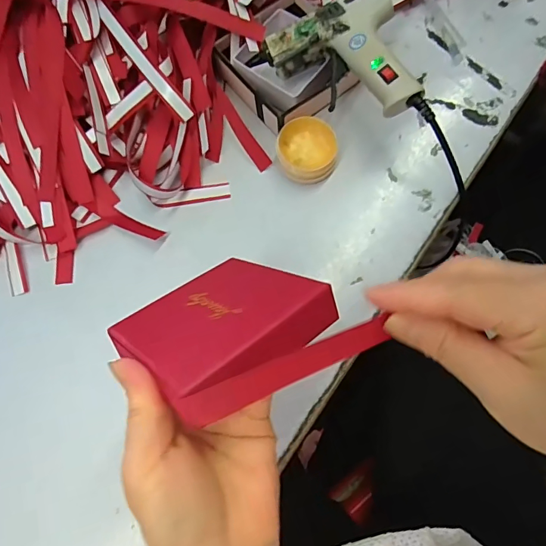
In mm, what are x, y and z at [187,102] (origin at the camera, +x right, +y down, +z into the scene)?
(-75, -149, 373)

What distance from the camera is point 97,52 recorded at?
0.386 m

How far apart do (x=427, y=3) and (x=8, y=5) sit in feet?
1.329

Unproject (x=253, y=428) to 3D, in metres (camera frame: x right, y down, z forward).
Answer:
(-0.010, 0.076, 0.206)

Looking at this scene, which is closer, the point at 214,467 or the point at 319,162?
the point at 214,467

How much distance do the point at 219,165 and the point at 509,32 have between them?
1.033 feet

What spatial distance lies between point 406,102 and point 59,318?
13.69 inches

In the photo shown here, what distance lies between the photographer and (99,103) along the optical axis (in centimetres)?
37.7

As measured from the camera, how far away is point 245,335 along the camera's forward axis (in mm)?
190

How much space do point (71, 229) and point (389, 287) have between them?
30.1cm

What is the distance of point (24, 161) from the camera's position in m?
0.379

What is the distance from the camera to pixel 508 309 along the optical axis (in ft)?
0.532

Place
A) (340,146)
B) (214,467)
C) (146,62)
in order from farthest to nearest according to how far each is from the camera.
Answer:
1. (340,146)
2. (146,62)
3. (214,467)

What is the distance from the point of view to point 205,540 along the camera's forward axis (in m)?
0.176

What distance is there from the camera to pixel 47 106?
0.375 metres

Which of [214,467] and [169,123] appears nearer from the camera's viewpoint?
[214,467]

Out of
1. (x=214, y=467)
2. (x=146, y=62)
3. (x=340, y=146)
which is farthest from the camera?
(x=340, y=146)

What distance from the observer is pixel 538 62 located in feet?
1.335

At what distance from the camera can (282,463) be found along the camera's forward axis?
32.6 cm

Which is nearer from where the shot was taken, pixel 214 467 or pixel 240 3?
pixel 214 467

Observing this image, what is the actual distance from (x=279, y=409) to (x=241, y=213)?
17.4 centimetres

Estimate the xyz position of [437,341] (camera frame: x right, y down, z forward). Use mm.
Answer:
(71, 30, 183)

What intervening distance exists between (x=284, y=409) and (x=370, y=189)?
8.03 inches
